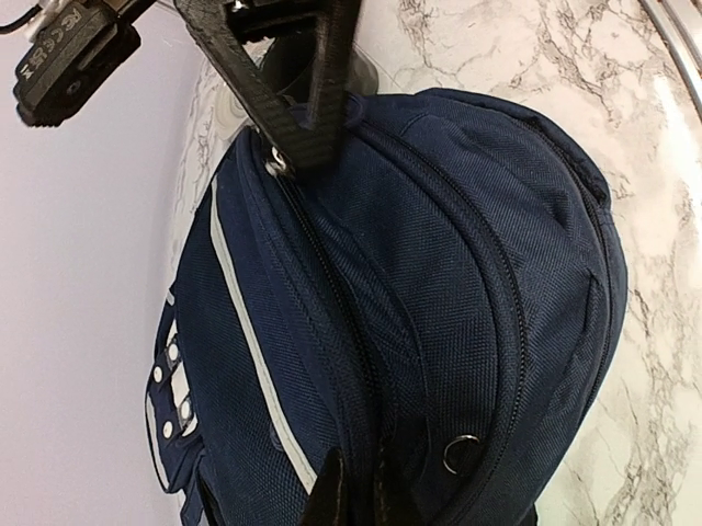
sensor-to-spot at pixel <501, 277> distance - 10.3 centimeters.
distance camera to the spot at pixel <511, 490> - 10.1 centimeters.
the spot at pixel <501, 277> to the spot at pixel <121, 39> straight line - 15.5 centimeters.
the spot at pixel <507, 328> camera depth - 9.7 centimeters.
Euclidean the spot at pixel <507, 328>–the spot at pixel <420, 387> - 3.0 centimeters.
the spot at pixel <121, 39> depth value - 9.7 centimeters.
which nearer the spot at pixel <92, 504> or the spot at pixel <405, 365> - The spot at pixel <405, 365>.
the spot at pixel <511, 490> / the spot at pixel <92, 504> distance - 66.0 centimeters.
